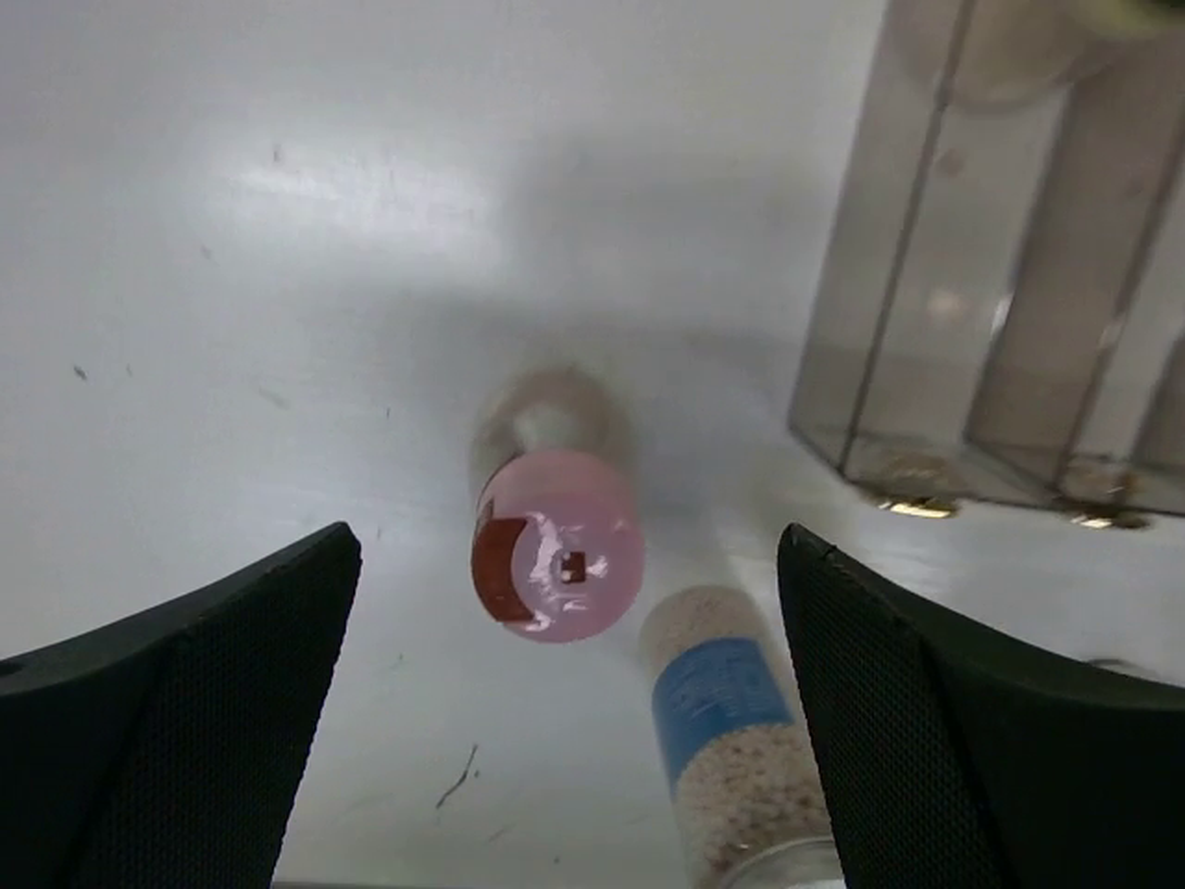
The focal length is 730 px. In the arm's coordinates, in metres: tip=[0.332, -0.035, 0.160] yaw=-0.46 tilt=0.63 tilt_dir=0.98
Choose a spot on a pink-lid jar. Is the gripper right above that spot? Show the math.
Pink-lid jar: at (558, 538)
Spot straight below the gripper: (553, 460)
Error right in the picture ≈ 0.001 m
Error up in the picture ≈ -0.018 m
Picture right, in the arm's axes = (cos(yaw), sin(yaw)) = (cos(-0.46), sin(-0.46)) = (0.896, -0.444)
Picture up, in the arm's axes = (-sin(yaw), cos(yaw)) = (0.444, 0.896)
Move = error right × picture right + error up × picture up = 0.001 × (0.896, -0.444) + (-0.018) × (0.444, 0.896) = (-0.007, -0.017) m
Target = tip + move = (0.332, -0.035) + (-0.007, -0.017) = (0.325, -0.052) m
Distance to move = √((-0.007)² + (-0.017)²) = 0.018 m
Lined up (within 0.02 m)? 0.018 < 0.02, so yes
